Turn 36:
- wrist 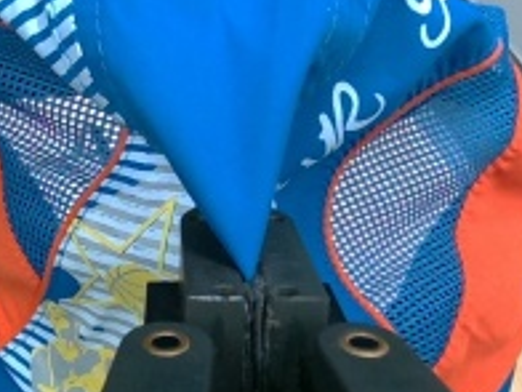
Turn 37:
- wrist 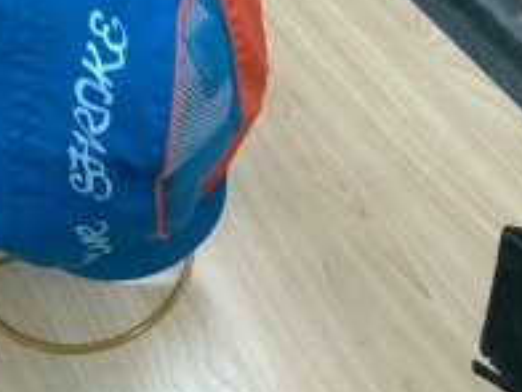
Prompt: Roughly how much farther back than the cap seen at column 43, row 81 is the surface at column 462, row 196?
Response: 30.4cm

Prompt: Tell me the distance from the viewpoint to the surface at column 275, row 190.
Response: 43.6cm

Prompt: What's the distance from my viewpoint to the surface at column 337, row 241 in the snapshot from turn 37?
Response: 42.5cm

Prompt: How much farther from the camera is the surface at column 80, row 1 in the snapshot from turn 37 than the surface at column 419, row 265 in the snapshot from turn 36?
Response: 3.3cm

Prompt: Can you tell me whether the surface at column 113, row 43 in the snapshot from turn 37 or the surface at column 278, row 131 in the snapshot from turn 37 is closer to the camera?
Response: the surface at column 113, row 43 in the snapshot from turn 37

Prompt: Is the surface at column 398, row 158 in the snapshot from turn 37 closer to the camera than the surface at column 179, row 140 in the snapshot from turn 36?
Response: no

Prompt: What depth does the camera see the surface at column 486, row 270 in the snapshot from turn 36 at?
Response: 13.6cm

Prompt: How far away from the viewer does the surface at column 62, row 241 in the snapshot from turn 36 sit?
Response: 11.8cm

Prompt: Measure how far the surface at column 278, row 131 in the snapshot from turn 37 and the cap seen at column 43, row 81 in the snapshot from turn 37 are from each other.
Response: 30.9cm

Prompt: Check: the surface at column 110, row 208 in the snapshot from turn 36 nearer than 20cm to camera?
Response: yes

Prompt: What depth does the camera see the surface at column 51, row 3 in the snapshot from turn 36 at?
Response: 9.2cm

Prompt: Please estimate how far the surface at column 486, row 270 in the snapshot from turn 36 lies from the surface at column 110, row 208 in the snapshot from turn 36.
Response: 8.4cm

